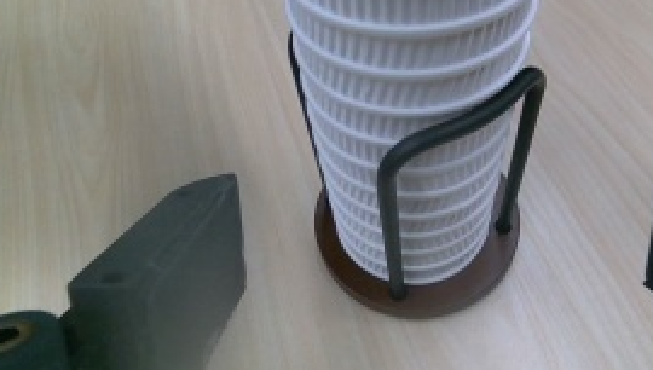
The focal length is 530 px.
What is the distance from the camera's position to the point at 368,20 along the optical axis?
12.9 cm

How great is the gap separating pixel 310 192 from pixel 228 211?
0.701 feet

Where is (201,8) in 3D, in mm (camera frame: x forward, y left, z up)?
(415, 94, 136)

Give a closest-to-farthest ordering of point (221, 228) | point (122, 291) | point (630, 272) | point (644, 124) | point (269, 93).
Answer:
point (122, 291)
point (221, 228)
point (630, 272)
point (644, 124)
point (269, 93)

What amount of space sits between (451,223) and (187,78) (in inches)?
9.27

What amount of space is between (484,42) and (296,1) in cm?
5.2

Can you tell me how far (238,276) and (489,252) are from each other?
0.182 m

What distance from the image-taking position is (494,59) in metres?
0.141

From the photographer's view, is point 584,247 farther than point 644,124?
No

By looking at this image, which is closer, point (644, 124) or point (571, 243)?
point (571, 243)

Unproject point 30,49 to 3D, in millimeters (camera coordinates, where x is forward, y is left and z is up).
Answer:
(414, 215, 100)

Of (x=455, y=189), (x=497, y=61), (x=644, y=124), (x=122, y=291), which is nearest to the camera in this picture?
(x=122, y=291)

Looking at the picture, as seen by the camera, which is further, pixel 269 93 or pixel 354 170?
pixel 269 93

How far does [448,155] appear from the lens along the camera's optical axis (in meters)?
0.171

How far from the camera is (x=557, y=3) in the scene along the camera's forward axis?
1.190 ft

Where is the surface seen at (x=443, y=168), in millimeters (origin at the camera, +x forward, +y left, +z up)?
(175, -40, 6)

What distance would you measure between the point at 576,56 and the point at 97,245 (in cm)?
31.6

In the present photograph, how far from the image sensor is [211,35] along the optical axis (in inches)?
15.57

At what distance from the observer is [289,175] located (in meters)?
0.314

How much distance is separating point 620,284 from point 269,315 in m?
0.175

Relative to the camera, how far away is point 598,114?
11.94 inches

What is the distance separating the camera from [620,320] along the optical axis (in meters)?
0.236

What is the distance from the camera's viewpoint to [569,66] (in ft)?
1.076
